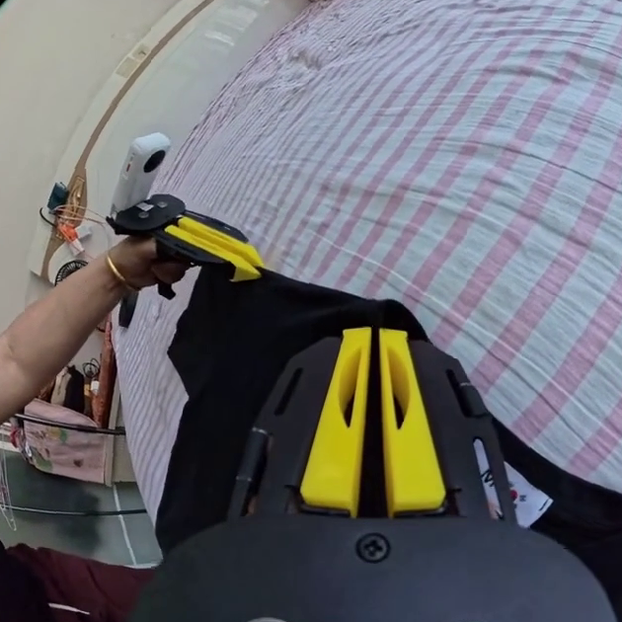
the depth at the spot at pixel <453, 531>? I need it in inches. Approx. 1.5 inches
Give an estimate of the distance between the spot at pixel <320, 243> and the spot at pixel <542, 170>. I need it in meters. Approx. 0.200 meters
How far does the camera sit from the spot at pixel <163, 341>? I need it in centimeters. Approx. 54.0 centimeters
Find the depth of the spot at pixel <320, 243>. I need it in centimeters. Approx. 26.9 centimeters
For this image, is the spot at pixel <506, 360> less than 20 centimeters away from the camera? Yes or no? Yes
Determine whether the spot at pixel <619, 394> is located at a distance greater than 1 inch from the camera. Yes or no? Yes
